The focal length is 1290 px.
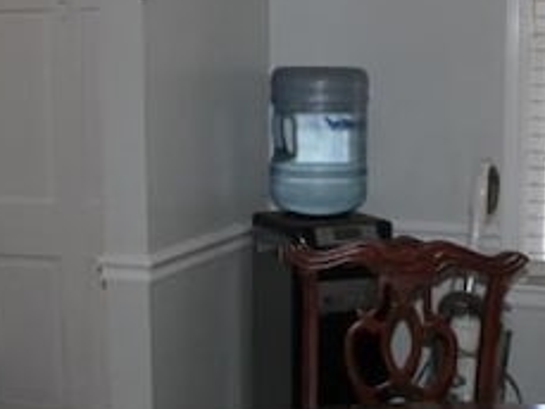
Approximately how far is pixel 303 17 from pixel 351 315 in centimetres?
103

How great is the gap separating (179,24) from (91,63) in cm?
86

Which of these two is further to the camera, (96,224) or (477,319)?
(96,224)

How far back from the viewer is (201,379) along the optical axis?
372 cm

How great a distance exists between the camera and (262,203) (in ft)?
13.6

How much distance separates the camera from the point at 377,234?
3.70m

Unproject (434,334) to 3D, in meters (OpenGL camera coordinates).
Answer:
(0.34, -0.28, -2.71)

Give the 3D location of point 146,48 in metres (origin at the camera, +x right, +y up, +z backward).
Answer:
(-0.32, 0.39, -3.29)

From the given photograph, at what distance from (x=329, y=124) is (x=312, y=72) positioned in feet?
0.55

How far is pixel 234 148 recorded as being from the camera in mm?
3924

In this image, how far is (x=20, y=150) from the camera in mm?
4435

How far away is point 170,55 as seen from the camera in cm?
344

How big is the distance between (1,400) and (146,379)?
1.40 metres

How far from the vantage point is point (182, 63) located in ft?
11.6

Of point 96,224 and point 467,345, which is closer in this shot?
point 467,345

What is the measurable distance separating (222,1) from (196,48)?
0.24 m

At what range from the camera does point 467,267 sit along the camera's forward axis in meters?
2.73

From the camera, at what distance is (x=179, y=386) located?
3.54m

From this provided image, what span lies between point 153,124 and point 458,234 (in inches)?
43.7

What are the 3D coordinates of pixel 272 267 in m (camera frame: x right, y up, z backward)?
(0.00, -0.19, -3.78)
